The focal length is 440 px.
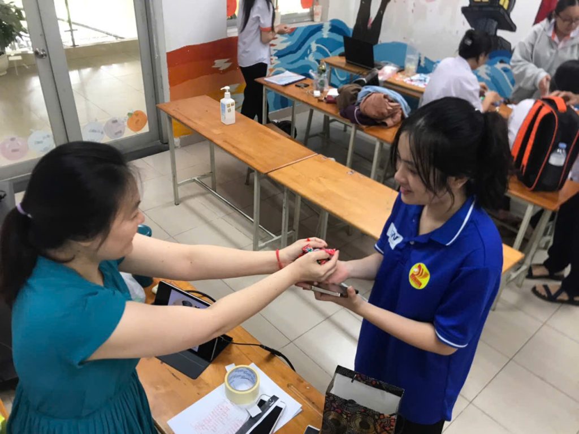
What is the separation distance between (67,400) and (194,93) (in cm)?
397

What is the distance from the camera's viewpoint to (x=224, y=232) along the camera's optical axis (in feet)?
11.1

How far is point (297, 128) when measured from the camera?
520 centimetres

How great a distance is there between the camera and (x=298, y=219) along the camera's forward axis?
3.11 m

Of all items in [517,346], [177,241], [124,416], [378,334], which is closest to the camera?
[124,416]

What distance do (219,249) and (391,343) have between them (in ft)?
2.01

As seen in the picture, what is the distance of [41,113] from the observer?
12.3ft

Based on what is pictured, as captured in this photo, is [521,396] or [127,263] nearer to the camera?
[127,263]

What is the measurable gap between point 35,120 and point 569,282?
425 cm

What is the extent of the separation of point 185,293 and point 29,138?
301cm

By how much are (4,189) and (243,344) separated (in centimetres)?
127

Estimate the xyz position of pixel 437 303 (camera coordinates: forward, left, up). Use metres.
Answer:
(1.15, -0.39, -0.22)

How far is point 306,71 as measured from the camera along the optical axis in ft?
17.9

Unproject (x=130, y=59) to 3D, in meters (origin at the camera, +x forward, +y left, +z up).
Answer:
(4.13, 1.49, 1.48)

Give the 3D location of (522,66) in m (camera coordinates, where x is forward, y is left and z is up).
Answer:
(3.84, -2.04, 1.32)

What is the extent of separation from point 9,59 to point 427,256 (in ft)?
12.0

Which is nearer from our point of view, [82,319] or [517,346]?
[82,319]

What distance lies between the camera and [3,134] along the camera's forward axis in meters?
3.59

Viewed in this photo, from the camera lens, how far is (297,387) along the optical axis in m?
1.43

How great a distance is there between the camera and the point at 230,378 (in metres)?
1.39

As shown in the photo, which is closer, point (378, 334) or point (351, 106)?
point (378, 334)

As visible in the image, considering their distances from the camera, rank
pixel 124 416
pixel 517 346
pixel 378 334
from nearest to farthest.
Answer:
pixel 124 416
pixel 378 334
pixel 517 346

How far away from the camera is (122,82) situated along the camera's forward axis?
417cm
